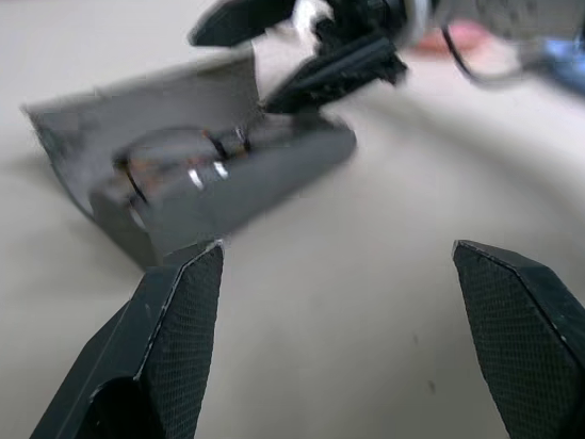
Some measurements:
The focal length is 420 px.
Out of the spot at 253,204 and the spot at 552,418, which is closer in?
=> The spot at 552,418.
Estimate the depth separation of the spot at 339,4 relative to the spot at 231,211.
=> 5.8 cm.
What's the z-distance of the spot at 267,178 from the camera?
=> 22.0 cm.
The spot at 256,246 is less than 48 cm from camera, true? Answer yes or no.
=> Yes.
